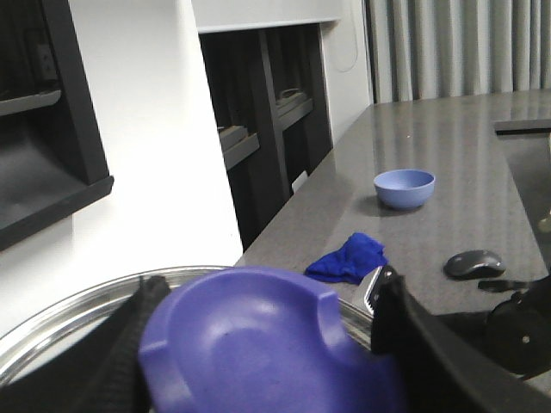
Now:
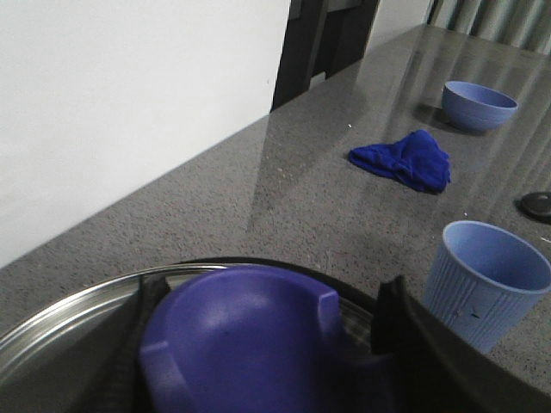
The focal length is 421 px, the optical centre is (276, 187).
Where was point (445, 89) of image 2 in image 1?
[374, 184]
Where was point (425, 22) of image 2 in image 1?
[372, 102]
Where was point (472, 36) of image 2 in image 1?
[415, 101]
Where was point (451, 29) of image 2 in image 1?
[396, 100]
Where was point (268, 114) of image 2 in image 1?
[242, 255]
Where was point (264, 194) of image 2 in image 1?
hidden
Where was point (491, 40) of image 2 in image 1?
[433, 97]
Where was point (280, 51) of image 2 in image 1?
[233, 210]
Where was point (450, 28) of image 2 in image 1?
[395, 99]
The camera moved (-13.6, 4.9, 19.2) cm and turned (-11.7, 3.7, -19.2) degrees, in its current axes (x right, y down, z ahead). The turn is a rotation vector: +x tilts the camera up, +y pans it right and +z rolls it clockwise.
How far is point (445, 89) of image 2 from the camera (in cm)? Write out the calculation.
In image 1: (374, 184)
Lens distortion: small
Corrected for the turn = (374, 184) rotated by (11.7, -3.7, 19.2) degrees = (357, 127)
Parallax in x = 357 - 445 = -88 px
Pixels from centre = 357 - 276 = 81 px
Depth = (focal length · move right - pixels from centre · move ahead) / parallax = (421 · (-13.6) - 81 · 19.2) / (-88) = (-5725.6 - 1555.2) / (-88) = -7280.8 / (-88) = 82.7 cm
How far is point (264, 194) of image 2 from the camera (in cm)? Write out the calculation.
In image 1: hidden, so can't triangulate
Estimated depth ≈ 52.1 cm
